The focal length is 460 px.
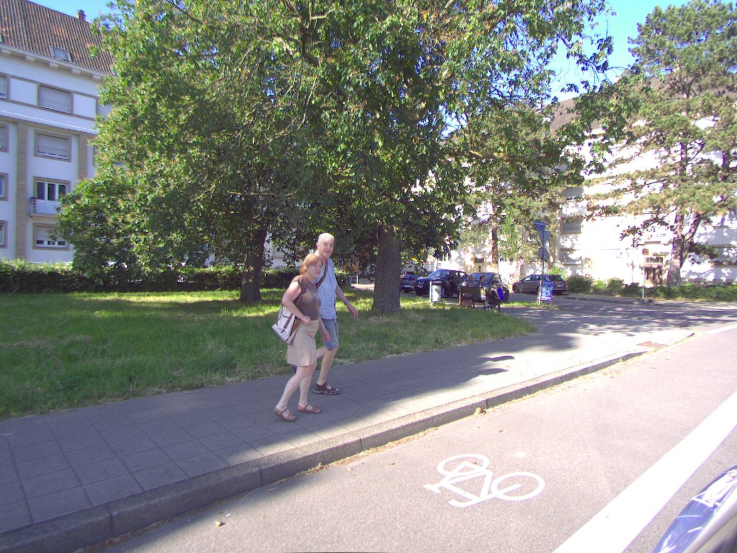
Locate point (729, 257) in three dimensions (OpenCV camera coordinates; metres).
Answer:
(29.37, -1.52, 39.18)

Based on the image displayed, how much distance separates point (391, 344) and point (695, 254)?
116 ft

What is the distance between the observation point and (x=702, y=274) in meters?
40.3

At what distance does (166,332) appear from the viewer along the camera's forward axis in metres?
8.29

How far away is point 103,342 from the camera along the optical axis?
23.9ft

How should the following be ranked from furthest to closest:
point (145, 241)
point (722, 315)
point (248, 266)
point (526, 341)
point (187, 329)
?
point (722, 315)
point (248, 266)
point (145, 241)
point (526, 341)
point (187, 329)

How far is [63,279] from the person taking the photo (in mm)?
17806

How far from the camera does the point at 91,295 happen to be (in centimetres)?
1730

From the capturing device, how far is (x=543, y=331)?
10.8m

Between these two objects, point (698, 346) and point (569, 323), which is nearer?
point (698, 346)

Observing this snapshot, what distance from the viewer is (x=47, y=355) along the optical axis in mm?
5843

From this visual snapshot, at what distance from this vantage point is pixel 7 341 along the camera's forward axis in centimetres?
676

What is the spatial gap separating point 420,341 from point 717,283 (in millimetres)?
37646

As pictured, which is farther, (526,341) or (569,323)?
(569,323)

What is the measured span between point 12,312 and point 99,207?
3.51 meters

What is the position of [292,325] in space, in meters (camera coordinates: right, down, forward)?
(-0.71, 0.44, 4.23)

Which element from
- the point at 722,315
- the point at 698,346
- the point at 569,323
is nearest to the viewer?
the point at 698,346

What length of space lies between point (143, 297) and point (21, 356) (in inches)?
496

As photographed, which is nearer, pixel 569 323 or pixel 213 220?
pixel 569 323

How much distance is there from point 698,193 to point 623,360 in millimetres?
24034

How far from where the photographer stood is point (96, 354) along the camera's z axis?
6.18 m

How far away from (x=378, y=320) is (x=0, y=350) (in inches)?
290

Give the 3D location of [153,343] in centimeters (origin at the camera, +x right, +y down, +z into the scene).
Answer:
(-325, 97, 672)
